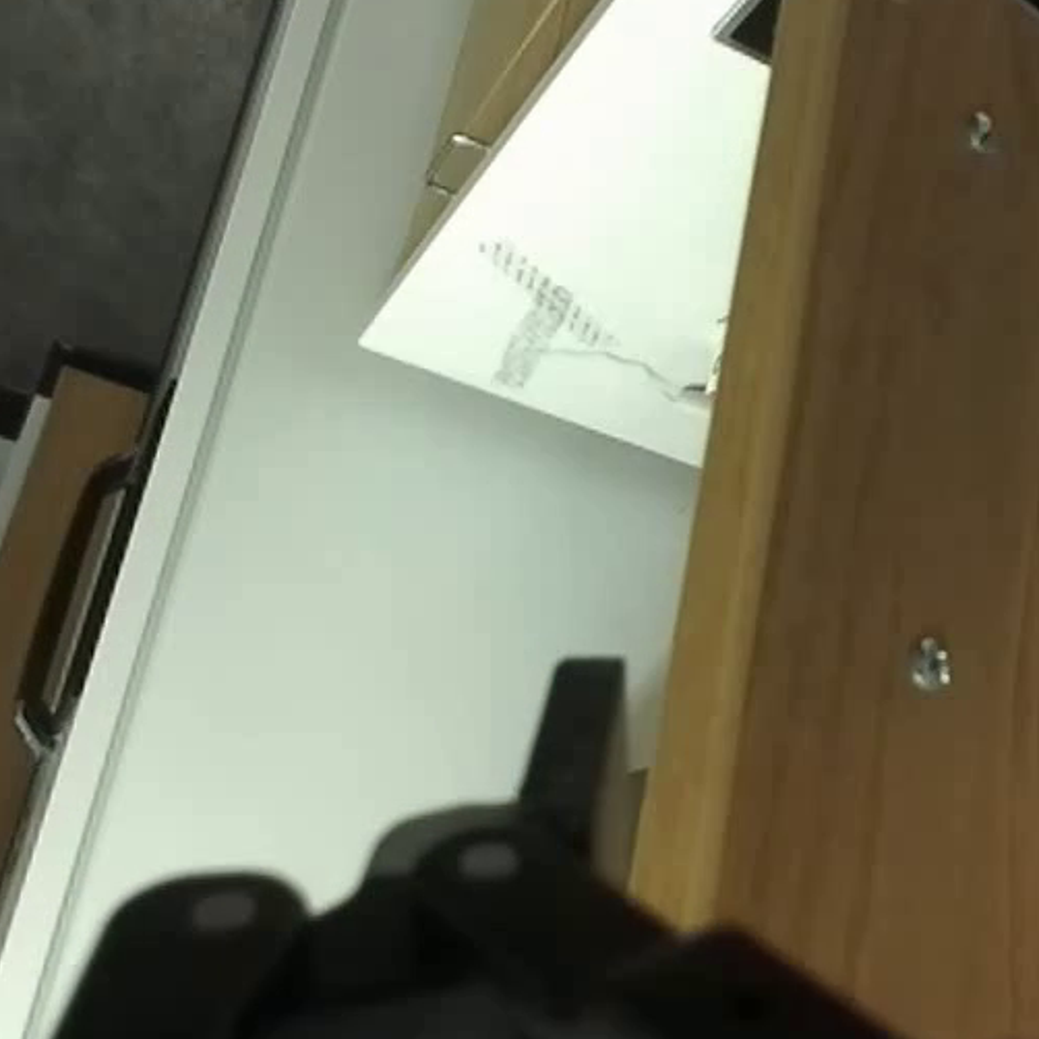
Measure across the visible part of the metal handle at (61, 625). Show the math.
Actual size ≈ 36.6 cm
Edges: (28, 747), (106, 462)
Apparent size = sqrt((106 - 28)^2 + (747 - 462)^2) = 295 px
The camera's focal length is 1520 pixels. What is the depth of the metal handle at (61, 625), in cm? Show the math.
Depth = focal length * actual size / apparent size = 1520 * 36.6 / 295 = 188.6 cm
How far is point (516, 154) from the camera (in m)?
1.288
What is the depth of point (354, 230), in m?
1.829
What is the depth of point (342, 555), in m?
1.700
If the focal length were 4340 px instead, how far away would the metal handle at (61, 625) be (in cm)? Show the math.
Depth = focal length * actual size / apparent size = 4340 * 36.6 / 295 = 538.5 cm
